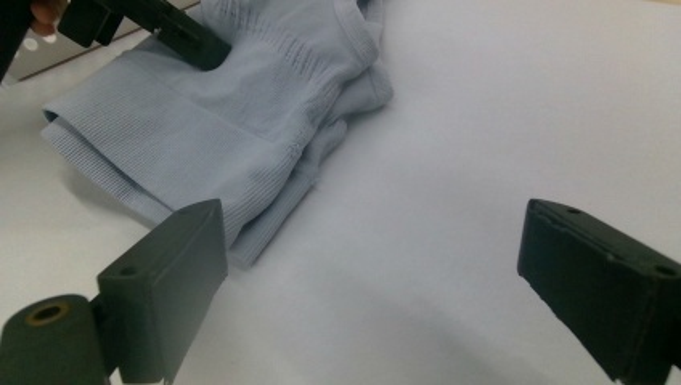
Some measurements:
> depth from camera for pixel (312, 106)
Tell me briefly.
Around 190 mm.
> Compute the depth of pixel (233, 201) in camera coordinates. Tell me briefly.
It's roughly 161 mm from the lens.
> Find the distance between pixel (328, 279) and the camera. Tell me briefly.
152 mm.
